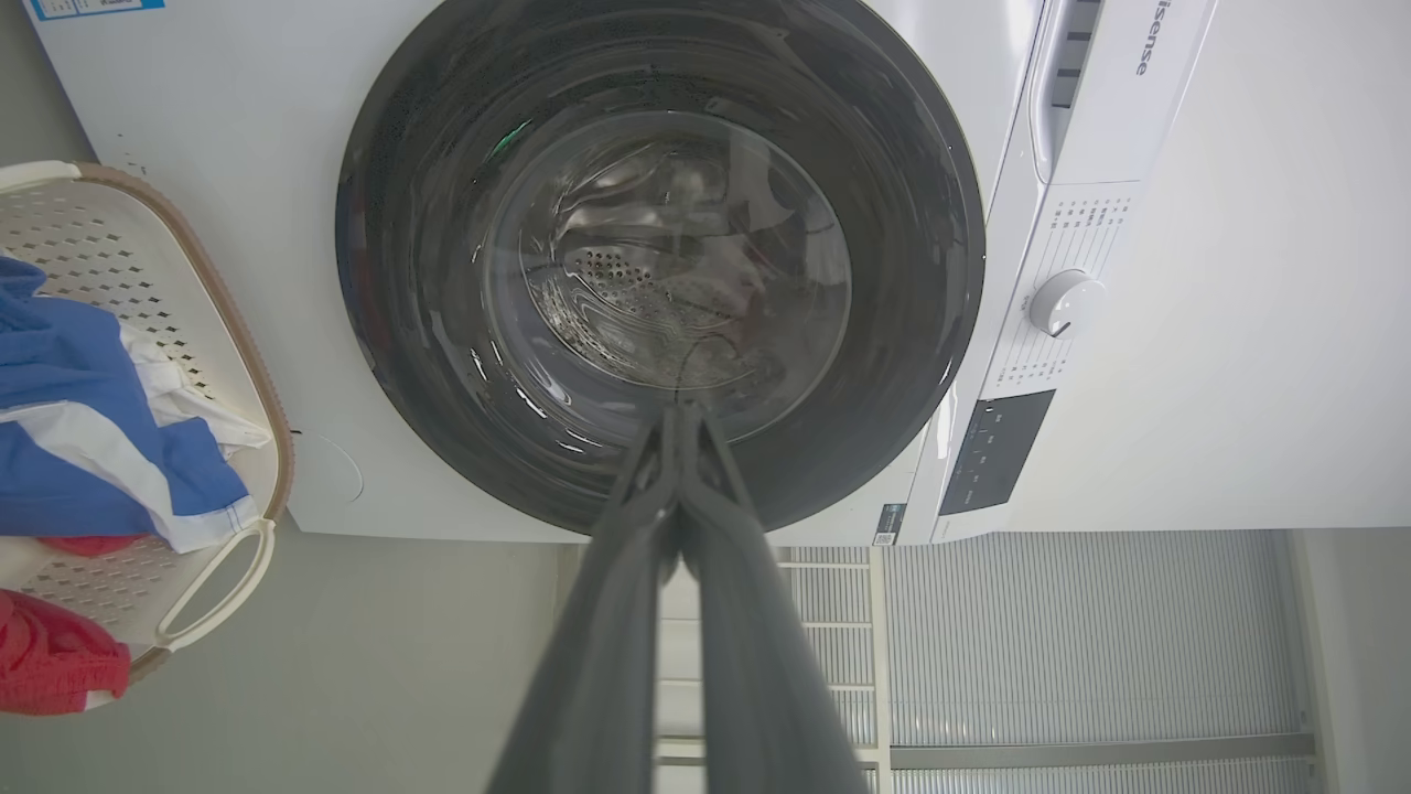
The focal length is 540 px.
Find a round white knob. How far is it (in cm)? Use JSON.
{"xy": [1070, 299], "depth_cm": 44.9}
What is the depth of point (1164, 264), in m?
0.469
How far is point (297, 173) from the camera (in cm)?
40.7
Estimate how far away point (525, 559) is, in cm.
147.5
